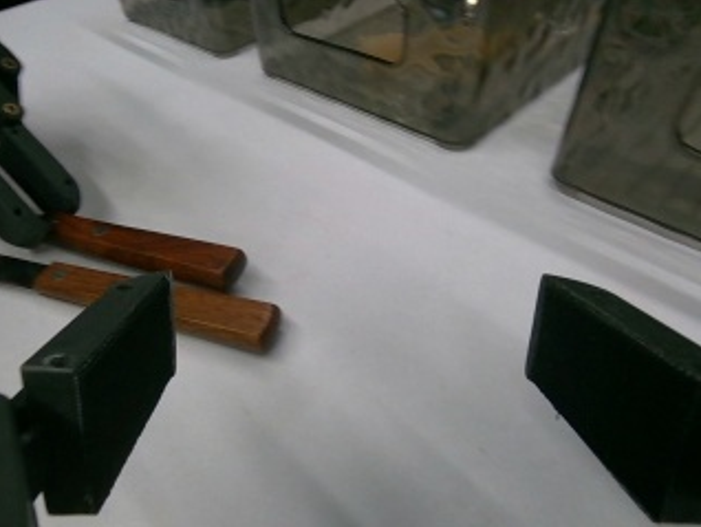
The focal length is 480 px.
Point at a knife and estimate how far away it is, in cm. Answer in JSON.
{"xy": [230, 320], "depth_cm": 15.4}
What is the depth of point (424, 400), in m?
0.138
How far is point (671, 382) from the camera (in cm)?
6.5
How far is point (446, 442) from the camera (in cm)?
12.9
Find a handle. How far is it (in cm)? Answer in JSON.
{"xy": [201, 263], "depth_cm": 17.1}
